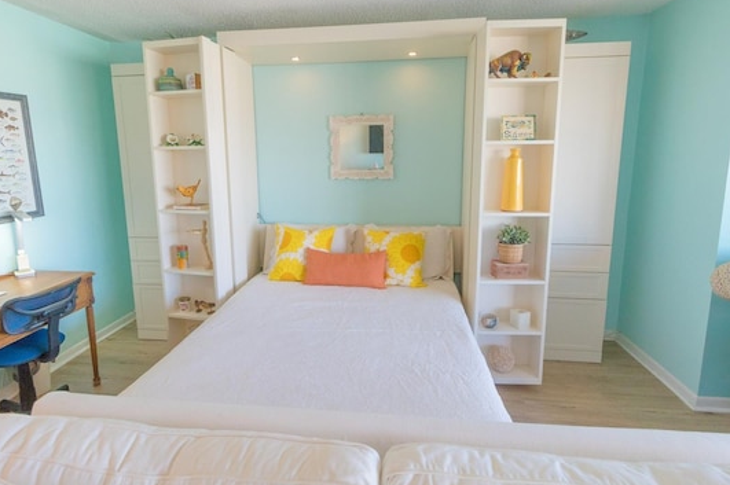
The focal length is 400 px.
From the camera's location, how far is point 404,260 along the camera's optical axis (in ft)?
9.04

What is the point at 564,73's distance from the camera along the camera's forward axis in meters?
2.67

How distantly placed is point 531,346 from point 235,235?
2.17m

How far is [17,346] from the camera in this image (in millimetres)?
2081

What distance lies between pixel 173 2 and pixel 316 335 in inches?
86.1

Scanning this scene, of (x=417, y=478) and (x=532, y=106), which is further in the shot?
(x=532, y=106)

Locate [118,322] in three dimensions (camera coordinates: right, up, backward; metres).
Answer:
(-2.15, -0.69, -3.38)

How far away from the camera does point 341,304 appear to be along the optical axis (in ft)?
7.78

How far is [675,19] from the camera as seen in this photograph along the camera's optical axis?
255 cm

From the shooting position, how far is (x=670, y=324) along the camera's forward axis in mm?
2631

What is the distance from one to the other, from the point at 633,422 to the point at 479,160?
1677mm

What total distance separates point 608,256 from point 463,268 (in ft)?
3.21

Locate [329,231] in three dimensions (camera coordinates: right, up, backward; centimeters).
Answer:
(-27, 9, -293)

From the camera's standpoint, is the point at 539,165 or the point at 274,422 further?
the point at 539,165

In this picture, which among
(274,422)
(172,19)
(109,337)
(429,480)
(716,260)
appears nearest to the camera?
(429,480)

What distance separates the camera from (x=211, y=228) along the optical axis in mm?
2568

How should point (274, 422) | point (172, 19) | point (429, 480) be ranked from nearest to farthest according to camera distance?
1. point (429, 480)
2. point (274, 422)
3. point (172, 19)

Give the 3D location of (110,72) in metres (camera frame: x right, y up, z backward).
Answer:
(-2.11, 1.41, -3.13)

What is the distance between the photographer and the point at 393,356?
179cm

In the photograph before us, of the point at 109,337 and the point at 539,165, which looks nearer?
the point at 539,165

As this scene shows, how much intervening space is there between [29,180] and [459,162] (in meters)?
2.98

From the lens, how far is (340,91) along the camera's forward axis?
9.78 feet

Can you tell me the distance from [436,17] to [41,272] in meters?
3.09
